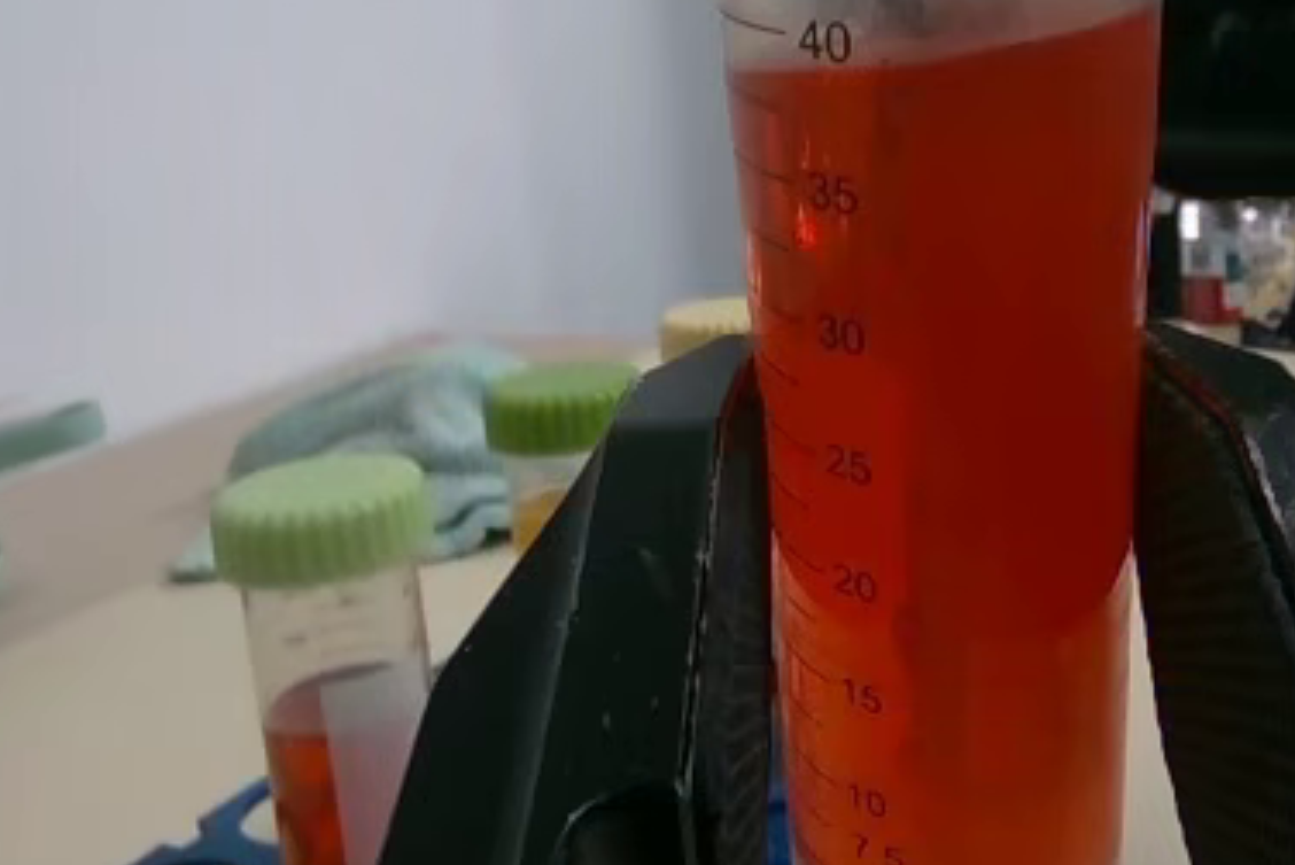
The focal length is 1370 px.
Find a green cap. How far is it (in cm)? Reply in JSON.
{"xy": [328, 518], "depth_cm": 21.4}
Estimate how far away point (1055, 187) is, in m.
0.077
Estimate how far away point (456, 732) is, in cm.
6.2
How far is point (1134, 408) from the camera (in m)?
0.090
